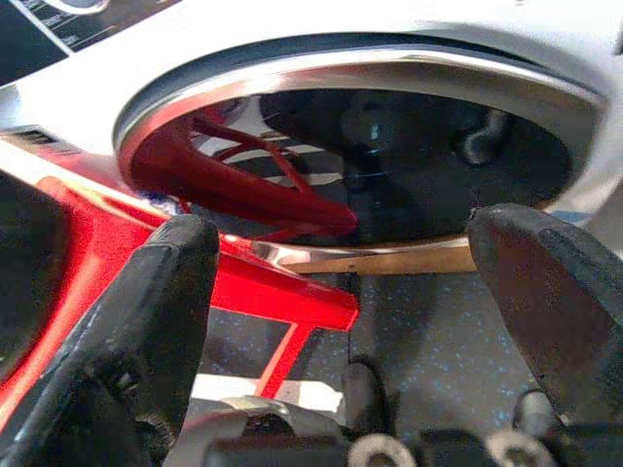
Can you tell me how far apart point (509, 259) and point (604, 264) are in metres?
0.02

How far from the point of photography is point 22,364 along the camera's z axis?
29.9 cm

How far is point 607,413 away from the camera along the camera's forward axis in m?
0.06

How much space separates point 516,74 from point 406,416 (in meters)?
0.57

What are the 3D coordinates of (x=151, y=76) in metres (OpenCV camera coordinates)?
(-0.094, -0.089, 0.227)

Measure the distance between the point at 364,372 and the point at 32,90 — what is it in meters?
0.60

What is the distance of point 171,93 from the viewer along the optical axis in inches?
8.83

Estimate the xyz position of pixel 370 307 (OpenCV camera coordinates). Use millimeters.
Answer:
(107, 144, 723)

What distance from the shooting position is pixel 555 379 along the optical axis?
2.92 inches

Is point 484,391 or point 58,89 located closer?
point 58,89

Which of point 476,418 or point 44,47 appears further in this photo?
point 476,418

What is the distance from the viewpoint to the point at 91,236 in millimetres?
337

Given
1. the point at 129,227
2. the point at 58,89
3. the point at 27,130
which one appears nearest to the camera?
the point at 58,89

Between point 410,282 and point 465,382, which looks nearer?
point 465,382

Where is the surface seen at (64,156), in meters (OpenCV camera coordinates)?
(-0.206, -0.061, 0.324)

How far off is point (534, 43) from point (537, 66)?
12 mm

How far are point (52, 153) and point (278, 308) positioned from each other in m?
0.34

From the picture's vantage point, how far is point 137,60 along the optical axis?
217 mm

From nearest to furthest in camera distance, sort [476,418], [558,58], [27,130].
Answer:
[558,58]
[27,130]
[476,418]

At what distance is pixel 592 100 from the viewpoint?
197mm

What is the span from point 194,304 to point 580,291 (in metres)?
0.07

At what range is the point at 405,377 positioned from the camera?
2.116ft

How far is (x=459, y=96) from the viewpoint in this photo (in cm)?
19.7
